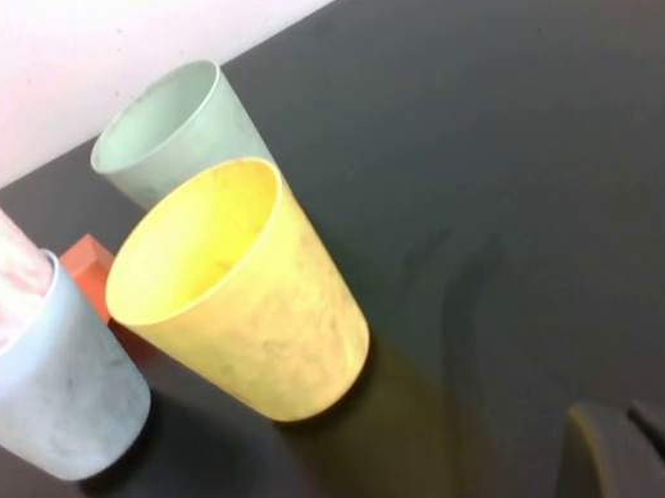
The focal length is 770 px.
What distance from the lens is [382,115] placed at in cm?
42.4

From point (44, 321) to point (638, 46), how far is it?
0.283 metres

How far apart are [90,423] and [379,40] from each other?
0.284 m

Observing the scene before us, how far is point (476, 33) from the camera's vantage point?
428 millimetres

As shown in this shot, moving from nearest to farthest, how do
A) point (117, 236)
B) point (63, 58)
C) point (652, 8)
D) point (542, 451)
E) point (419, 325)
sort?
point (542, 451), point (419, 325), point (652, 8), point (117, 236), point (63, 58)

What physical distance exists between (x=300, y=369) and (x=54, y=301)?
11.1 cm

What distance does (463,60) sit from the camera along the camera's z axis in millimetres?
418

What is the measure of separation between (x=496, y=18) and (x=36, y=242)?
0.348 m

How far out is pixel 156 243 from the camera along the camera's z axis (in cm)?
30.5

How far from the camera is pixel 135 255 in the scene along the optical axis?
0.975 feet

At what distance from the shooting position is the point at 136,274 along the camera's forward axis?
0.295 meters

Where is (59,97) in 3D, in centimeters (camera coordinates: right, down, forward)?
(-22.1, -12.3, 62.2)

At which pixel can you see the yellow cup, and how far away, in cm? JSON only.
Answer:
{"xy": [237, 296], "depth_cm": 25.0}

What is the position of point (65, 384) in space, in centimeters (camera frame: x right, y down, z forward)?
(-11.1, 5.7, 32.0)

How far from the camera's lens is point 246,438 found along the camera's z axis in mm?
319

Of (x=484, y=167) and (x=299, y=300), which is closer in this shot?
(x=299, y=300)

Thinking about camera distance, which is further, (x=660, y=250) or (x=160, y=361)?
(x=160, y=361)

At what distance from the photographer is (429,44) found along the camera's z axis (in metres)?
0.447
